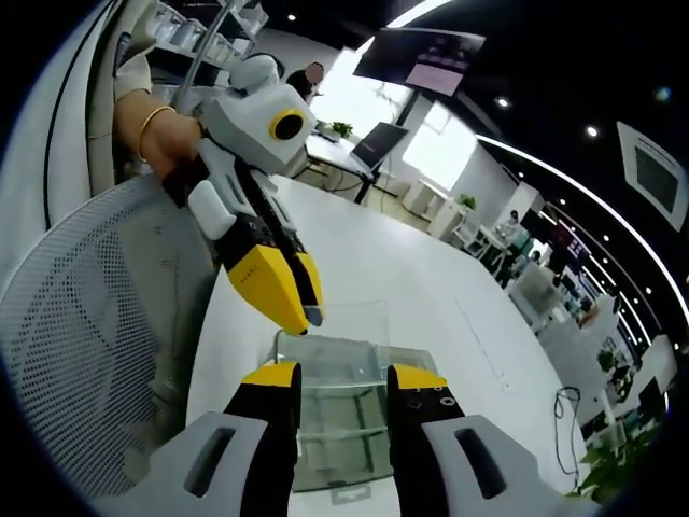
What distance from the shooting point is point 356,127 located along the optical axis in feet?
13.093

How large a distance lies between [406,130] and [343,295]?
0.700 meters

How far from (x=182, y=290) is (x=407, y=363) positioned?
30.2 cm

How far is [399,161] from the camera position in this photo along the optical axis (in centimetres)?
455.0

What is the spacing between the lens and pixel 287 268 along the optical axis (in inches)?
4.82

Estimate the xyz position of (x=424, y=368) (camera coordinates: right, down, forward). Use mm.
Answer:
(114, 151, 287)

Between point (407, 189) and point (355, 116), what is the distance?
78.54 inches

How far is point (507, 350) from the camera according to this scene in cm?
50.0

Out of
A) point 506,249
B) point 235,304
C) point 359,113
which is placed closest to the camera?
point 235,304

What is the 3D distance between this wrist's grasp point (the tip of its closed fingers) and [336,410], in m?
0.134

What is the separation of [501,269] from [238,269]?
4284 mm

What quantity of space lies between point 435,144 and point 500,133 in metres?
1.609

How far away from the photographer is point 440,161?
458.9 cm

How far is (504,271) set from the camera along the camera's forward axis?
3295 mm

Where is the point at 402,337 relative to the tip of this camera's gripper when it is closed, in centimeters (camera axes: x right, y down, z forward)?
(9.2, 6.4, 23.7)

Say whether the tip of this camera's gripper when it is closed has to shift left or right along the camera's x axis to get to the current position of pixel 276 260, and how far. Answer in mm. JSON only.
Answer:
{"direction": "left", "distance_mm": 41}

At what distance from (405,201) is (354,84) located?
9.048ft

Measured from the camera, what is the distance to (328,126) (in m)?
2.884

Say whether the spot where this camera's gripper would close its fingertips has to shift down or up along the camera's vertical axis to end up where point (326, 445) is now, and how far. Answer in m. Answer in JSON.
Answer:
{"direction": "down", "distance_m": 0.121}

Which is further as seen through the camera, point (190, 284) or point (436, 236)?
point (436, 236)

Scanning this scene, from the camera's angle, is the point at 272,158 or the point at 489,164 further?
the point at 489,164

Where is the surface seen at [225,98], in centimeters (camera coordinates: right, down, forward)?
(-8.0, -11.0, 10.7)

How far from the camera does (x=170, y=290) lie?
19.4cm

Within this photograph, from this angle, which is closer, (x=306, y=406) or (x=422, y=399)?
(x=422, y=399)

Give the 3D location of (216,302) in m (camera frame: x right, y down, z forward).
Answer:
(-0.162, 0.049, 0.252)

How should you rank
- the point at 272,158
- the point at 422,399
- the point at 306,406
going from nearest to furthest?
the point at 422,399 < the point at 272,158 < the point at 306,406

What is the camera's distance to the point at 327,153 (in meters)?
0.858
